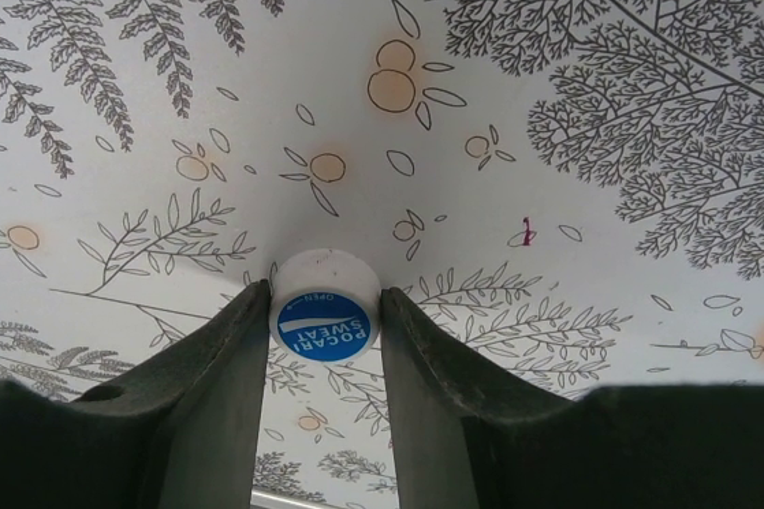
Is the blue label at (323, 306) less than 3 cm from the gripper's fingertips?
Yep
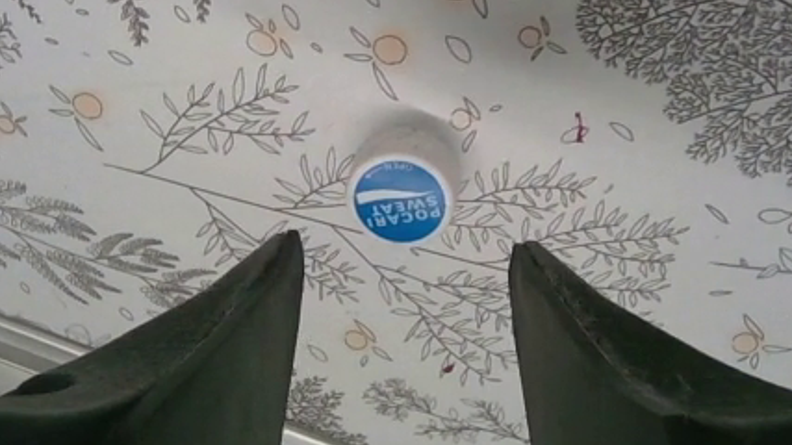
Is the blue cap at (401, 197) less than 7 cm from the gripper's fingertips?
Yep
